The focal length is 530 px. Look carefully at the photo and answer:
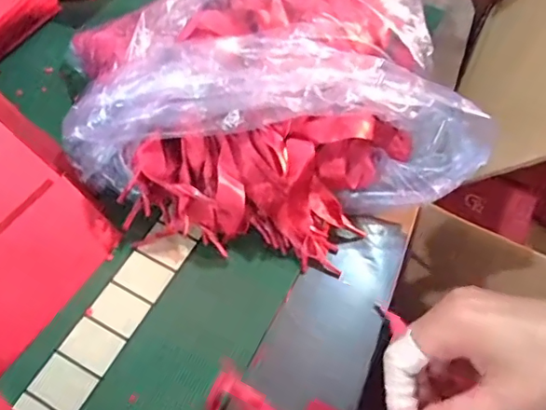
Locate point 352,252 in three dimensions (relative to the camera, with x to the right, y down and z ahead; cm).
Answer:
(6.5, 3.9, 43.6)

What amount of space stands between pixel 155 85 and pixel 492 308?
26.7 centimetres

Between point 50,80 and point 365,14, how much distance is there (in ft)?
1.01

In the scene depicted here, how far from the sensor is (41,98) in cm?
50.4

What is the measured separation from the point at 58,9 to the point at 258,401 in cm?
45.8

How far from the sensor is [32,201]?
39.4 centimetres

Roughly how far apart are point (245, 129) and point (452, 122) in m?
0.18

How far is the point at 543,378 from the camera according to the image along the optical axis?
28.6 centimetres

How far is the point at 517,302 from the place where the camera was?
0.31 m

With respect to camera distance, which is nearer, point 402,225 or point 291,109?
point 291,109

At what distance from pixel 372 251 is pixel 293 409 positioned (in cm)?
15.9

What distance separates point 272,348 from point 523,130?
1.748ft

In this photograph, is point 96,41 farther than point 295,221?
Yes

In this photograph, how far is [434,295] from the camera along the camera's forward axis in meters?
0.53

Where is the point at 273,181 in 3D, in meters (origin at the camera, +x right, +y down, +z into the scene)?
(0.000, -0.019, 0.410)

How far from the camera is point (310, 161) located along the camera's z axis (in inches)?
15.41

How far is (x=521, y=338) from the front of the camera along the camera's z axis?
0.29 metres

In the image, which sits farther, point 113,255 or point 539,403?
point 113,255

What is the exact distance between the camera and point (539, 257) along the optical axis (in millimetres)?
479

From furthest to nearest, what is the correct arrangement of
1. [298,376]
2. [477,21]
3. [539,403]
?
[477,21]
[298,376]
[539,403]

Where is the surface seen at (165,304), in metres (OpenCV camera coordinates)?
(-0.115, 0.106, 0.573)

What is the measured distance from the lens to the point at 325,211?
425 mm

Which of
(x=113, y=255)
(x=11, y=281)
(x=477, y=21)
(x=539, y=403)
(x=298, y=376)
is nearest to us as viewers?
(x=539, y=403)
